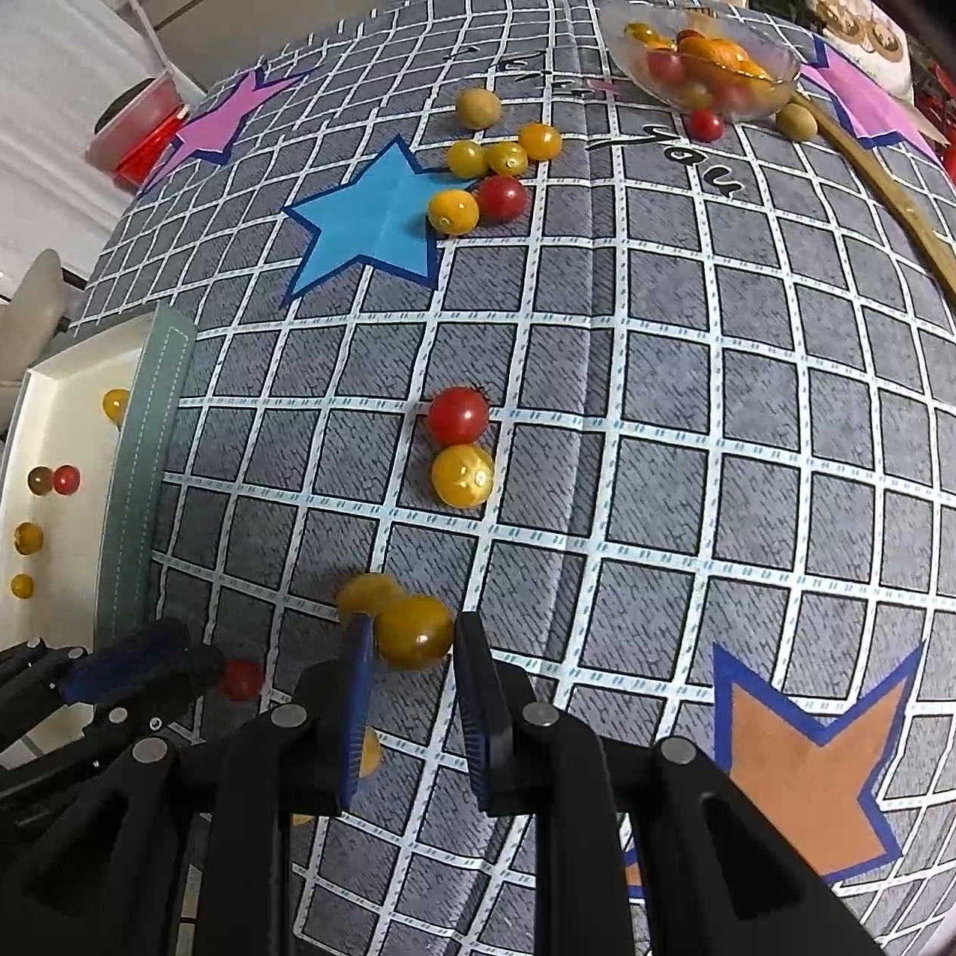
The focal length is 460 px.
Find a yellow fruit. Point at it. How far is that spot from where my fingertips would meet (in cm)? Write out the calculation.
Where the fingertips would meet: at (414, 639), depth: about 12.9 cm
Yellow fruit: at (365, 591), depth: about 15.4 cm
Ahead = object depth - fingertip depth = 15.4 - 12.9 = 2.5 cm
Right of the fingertips: about -1.6 cm
Down from the fingertips: about -0.9 cm
Distance = sqrt(ahead^2 + right^2 + down^2) = sqrt(2.5^2 + (-1.6)^2 + (-0.9)^2) = 3.1 cm
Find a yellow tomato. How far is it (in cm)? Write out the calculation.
Pixel: (463, 476)
Opposite edges: (430, 476), (493, 476)
Size in the image = 493 - 430 = 63 px
Physical size: about 2.1 cm
Distance from the camera = focal length * physical size / size in the image = 460 * 2.1 / 63 = 15.3 cm
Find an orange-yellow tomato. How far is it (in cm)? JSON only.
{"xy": [414, 632], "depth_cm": 11.8}
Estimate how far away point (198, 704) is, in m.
0.199
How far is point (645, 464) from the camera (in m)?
0.145
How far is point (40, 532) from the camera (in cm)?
27.0
